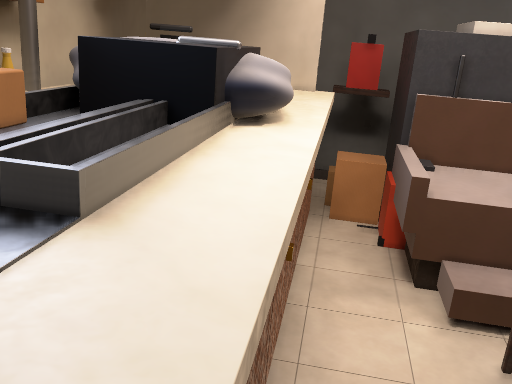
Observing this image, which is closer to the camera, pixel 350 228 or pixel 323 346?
pixel 323 346

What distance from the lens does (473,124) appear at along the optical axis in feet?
10.07

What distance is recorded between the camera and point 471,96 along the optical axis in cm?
307.2

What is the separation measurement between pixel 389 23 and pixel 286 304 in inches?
111.78

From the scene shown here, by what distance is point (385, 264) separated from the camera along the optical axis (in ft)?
9.48

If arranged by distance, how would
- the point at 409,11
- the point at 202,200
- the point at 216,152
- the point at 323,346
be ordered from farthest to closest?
the point at 409,11, the point at 323,346, the point at 216,152, the point at 202,200

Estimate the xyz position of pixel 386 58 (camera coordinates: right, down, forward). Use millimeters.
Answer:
(1133, -1159, 4224)

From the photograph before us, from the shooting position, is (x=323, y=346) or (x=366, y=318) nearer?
(x=323, y=346)

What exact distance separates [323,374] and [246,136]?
980 mm

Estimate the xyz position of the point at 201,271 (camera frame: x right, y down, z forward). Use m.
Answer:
(-0.074, 0.107, 0.657)

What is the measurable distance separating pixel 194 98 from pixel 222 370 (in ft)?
4.10

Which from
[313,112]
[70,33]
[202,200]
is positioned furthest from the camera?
[70,33]

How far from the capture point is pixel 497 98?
304.7 centimetres

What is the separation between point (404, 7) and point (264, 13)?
1.55 metres

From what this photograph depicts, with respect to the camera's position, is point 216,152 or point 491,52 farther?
point 491,52

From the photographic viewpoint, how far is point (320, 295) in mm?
2473

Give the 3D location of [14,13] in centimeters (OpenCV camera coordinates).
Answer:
(-119.1, -88.0, 240.0)

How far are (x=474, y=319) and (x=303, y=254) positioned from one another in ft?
3.35

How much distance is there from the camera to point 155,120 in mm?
1540

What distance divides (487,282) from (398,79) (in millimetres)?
2026

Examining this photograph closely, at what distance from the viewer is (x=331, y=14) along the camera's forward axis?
13.797 ft

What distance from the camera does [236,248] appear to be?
2.419 feet

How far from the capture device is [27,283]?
0.59m
